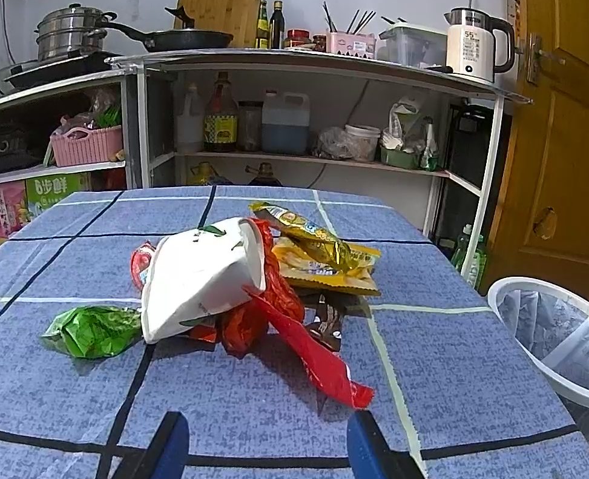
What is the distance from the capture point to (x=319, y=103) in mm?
1341

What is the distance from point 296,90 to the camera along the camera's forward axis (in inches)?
51.12

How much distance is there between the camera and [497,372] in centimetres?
24.4

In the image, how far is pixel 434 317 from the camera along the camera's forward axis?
1.023 feet

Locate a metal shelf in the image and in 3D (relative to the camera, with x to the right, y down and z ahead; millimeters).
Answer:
[307, 67], at (45, -514, 1020)

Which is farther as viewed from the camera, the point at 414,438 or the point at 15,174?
the point at 15,174

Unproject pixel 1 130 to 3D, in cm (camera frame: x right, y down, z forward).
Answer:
(-97.5, -44.7, 95.6)

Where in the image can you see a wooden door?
[574,106]

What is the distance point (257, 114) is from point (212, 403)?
117.5cm

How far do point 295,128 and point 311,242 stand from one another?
0.943m

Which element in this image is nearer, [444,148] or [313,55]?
[313,55]

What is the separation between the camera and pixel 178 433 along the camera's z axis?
9.7 centimetres

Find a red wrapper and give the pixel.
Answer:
[307,351]

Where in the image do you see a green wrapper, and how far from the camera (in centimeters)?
[92,330], 21.5 centimeters

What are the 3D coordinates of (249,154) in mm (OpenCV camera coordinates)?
(-148, -291, 1236)

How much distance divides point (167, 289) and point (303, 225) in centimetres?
16.9

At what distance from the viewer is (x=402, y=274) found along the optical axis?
0.386m

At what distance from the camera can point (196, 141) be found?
123.2cm

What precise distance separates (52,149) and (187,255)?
3.300 feet

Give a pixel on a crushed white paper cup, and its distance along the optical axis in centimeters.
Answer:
(205,275), 21.8 centimeters

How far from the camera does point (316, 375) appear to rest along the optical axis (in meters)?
0.192

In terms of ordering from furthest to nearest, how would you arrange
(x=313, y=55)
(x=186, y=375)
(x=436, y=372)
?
(x=313, y=55) > (x=436, y=372) > (x=186, y=375)

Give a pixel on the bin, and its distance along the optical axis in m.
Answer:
[568, 343], 0.416 m
